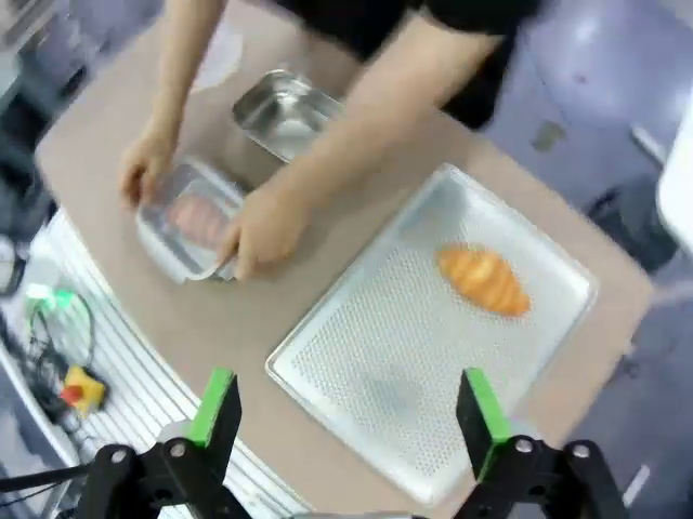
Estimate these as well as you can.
the spot at (356,60) distance from lens	651mm
distance between the spot at (219,95) and the spot at (180,323)	423mm
the spot at (356,60) to the spot at (206,294) dist	489mm
the spot at (352,377) to the spot at (225,300) dist	220mm
depth of the spot at (225,300)	568mm
the spot at (180,323) range from camera	566mm
camera range to the spot at (352,377)	520mm
the spot at (219,95) depth (from camera)	663mm
